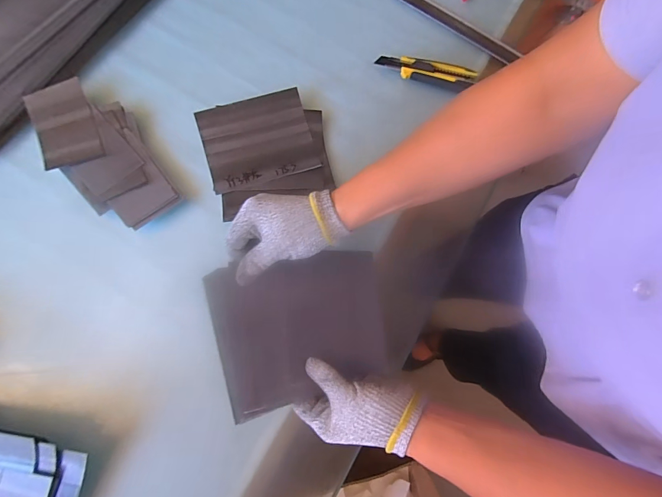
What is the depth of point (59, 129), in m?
0.458
